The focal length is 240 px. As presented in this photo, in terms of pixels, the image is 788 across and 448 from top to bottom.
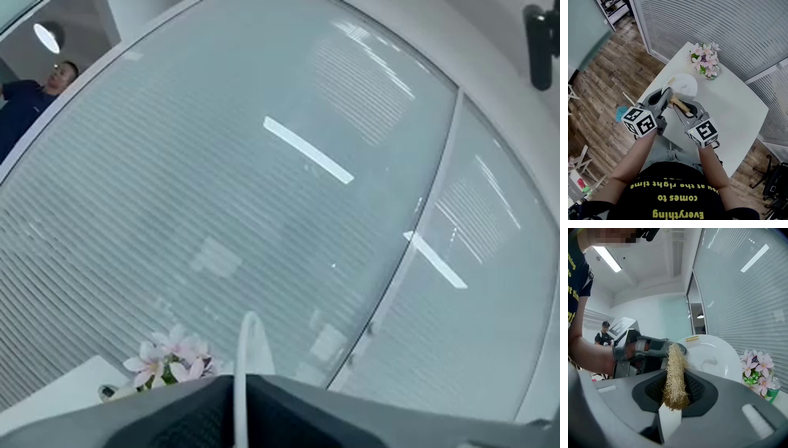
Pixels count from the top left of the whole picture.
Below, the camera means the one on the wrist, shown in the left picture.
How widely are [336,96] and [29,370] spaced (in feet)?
3.985

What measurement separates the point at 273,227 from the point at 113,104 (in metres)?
0.592

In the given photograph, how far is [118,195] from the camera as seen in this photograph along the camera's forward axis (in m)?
0.528

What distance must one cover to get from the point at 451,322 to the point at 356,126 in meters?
0.696

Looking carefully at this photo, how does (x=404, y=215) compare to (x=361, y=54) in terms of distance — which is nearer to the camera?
(x=404, y=215)

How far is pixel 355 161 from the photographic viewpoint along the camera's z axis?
28.61 inches

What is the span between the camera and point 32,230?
440mm

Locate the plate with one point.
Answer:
[240, 410]

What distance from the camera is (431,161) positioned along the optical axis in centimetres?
82.6

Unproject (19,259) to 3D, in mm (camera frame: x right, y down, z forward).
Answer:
(-676, 66, 410)

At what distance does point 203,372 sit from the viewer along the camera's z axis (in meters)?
0.281

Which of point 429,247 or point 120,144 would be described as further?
point 429,247

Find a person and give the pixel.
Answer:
(14, 120)

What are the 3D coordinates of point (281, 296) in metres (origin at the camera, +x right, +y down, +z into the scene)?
(0.007, 0.178, 0.568)

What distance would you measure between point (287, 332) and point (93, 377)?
17.22 inches

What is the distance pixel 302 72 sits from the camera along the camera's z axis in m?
0.772

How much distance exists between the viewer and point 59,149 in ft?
1.677

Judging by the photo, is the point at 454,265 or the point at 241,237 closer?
the point at 241,237

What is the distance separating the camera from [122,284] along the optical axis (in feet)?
1.562
